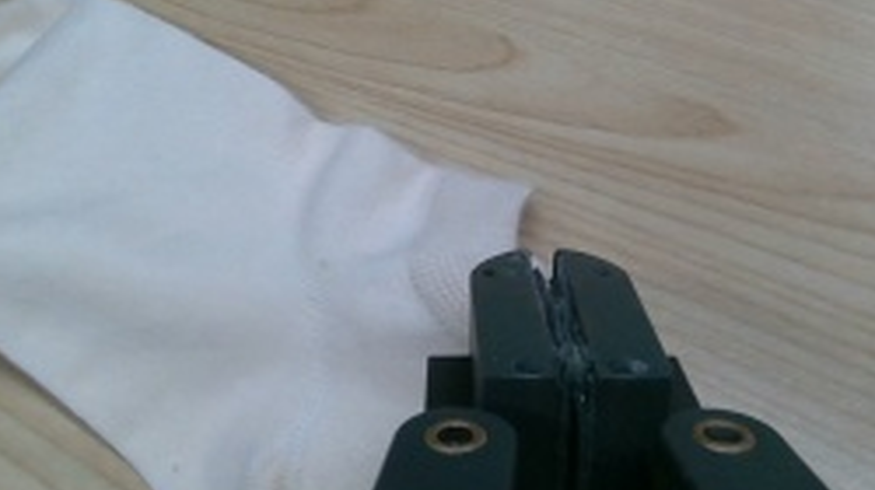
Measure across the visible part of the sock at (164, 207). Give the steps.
Real span ≈ 7.7 cm
Edges: (49, 386), (252, 72)
Span in pixels = √((252 − 49)² + (386 − 72)²) = 374 px
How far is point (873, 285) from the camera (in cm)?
13.1
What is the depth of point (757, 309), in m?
0.13
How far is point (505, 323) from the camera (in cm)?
8.9
